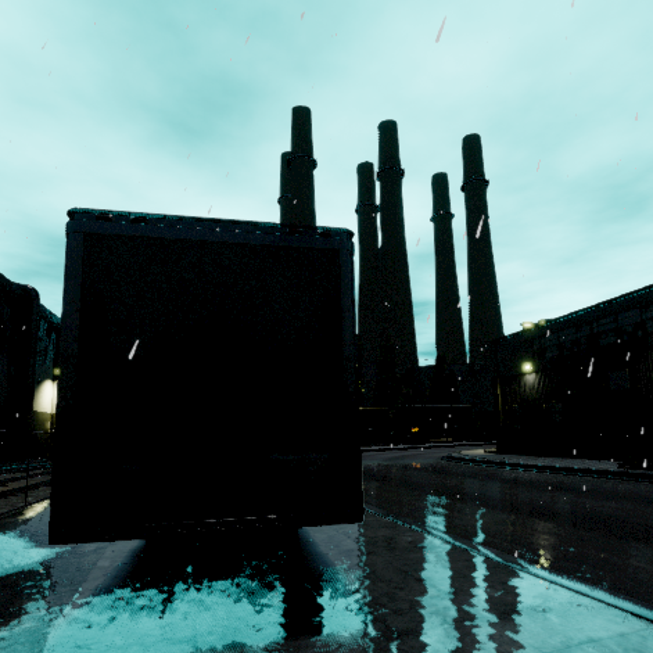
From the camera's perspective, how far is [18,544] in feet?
27.9

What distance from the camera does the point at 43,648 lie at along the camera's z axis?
11.4 feet

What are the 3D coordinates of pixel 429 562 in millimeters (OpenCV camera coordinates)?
(1358, 3113, 5511)

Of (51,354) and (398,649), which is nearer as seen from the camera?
(398,649)

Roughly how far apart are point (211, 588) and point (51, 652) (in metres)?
1.70

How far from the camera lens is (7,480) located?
59.0ft

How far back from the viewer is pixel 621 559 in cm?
619

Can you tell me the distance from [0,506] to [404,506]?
11.0 meters

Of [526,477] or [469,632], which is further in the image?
[526,477]

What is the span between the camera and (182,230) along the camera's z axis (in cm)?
425

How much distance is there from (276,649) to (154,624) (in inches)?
52.1

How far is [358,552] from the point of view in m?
6.08

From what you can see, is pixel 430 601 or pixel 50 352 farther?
pixel 50 352

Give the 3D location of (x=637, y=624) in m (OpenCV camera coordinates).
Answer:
(2.69, 2.58, 3.53)

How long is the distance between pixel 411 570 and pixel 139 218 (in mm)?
4960

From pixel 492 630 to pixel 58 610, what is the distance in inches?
212

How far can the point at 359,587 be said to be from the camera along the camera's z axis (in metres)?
4.67

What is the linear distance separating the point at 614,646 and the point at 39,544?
32.9 feet

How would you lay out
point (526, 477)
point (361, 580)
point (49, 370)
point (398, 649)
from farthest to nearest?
point (49, 370)
point (526, 477)
point (361, 580)
point (398, 649)

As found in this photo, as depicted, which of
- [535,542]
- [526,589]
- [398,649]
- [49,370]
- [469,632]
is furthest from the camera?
[49,370]

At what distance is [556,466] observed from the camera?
61.5ft

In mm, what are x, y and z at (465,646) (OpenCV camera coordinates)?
(1107, 2551, 3256)

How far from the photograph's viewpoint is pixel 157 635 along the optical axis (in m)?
3.64
